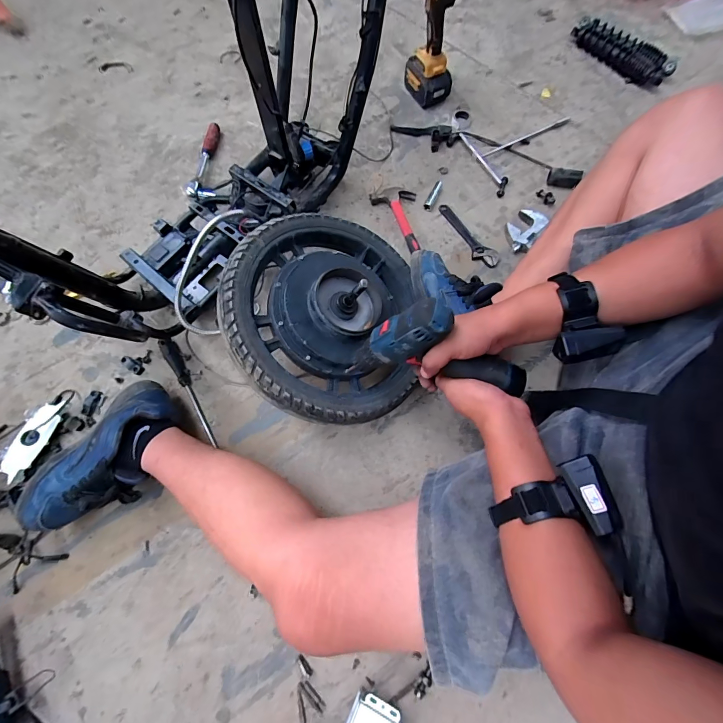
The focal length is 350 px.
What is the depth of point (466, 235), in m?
0.79
